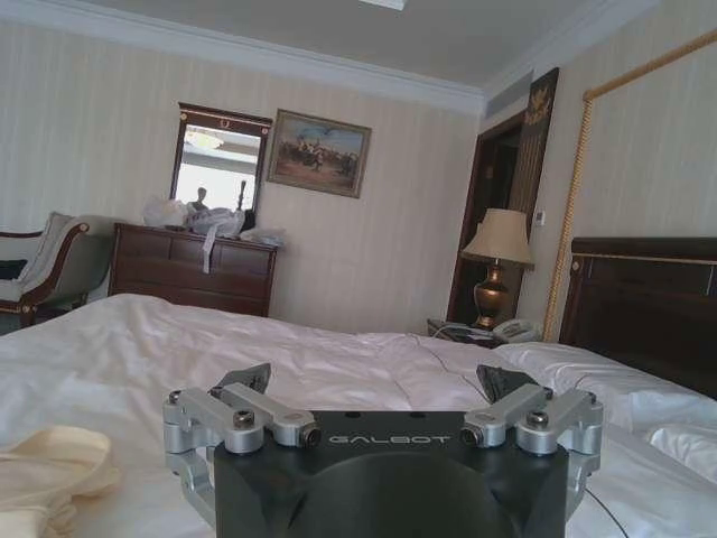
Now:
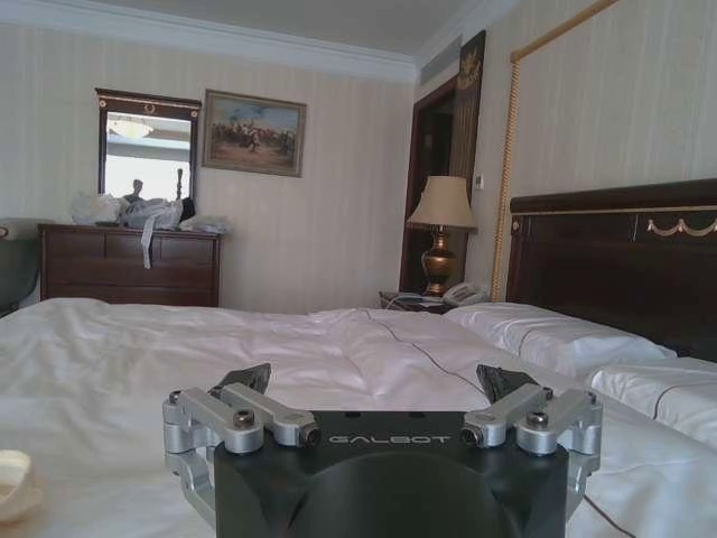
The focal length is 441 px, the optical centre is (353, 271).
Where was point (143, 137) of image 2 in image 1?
[216, 149]
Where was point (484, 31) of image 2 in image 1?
[557, 69]
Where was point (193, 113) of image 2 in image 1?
[263, 130]
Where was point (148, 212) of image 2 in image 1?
[212, 220]
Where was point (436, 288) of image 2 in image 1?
[486, 321]
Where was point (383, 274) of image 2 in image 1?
[433, 301]
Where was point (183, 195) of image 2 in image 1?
[244, 206]
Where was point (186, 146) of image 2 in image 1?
[255, 160]
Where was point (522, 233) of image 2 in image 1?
[582, 275]
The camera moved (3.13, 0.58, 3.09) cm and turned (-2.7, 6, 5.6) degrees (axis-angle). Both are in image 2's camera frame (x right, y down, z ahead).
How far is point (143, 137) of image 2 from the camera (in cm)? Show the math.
Same point in image 1: (216, 149)
Lens distortion: small
With the camera's turn undone = (216, 149) rotated by (2.7, -6, -5.6) degrees = (148, 138)
Parallax in x = 148 - 143 = 5 px, too small to triangulate
Estimated depth ≈ 341.4 cm
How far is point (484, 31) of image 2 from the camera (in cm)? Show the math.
Same point in image 1: (557, 69)
Lens distortion: small
With the camera's turn undone = (557, 69) rotated by (2.7, -6, -5.6) degrees = (486, 35)
Parallax in y = 35 - 31 = 4 px, too small to triangulate
Estimated depth ≈ 274.7 cm
